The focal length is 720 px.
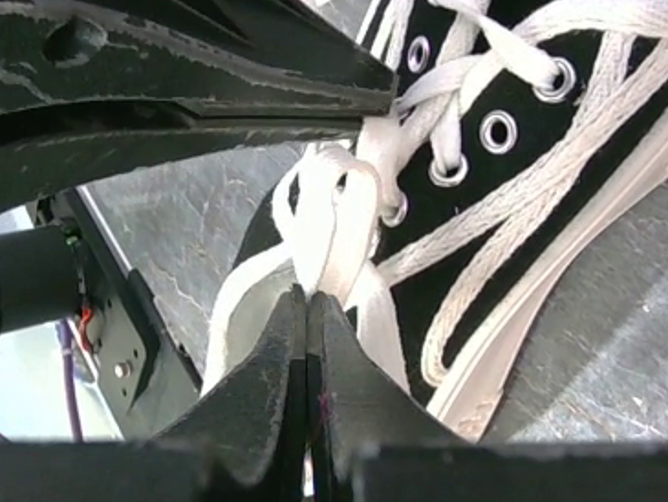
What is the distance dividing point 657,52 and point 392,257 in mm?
67

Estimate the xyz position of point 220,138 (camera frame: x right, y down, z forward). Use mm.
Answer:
(-22, -22, 138)

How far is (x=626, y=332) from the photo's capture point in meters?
0.19

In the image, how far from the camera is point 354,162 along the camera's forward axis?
14.4 centimetres

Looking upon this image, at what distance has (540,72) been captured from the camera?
0.14m

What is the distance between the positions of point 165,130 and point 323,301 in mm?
43

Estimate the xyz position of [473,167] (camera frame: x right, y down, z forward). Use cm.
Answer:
(2.9, -1.8, 15.0)

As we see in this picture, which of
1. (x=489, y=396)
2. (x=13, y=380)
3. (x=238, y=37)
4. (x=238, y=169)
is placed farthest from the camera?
(x=13, y=380)

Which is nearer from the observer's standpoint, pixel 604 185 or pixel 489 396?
pixel 604 185

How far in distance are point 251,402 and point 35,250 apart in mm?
393

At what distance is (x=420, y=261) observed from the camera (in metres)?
0.16

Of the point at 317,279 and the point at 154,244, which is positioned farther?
the point at 154,244

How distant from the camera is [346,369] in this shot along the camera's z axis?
0.10m

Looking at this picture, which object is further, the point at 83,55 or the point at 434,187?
the point at 434,187

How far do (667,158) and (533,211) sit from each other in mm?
30

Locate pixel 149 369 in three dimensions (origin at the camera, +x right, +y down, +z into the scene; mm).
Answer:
(-109, 69, 425)

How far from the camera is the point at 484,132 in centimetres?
14.8

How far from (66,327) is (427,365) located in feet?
1.41

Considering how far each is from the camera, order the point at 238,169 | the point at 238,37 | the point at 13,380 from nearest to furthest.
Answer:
the point at 238,37
the point at 238,169
the point at 13,380

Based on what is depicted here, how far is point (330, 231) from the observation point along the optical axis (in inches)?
5.62

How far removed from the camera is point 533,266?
0.15 m

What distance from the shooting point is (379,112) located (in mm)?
157

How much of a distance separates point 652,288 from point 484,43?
7.9cm
